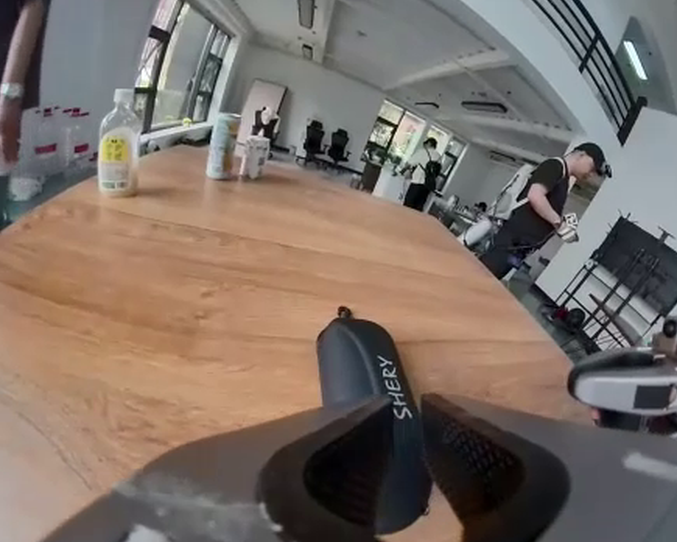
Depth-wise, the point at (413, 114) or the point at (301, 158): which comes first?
The point at (413, 114)
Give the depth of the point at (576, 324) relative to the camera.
Around 1956 mm
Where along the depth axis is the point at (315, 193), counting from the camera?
Around 640 mm
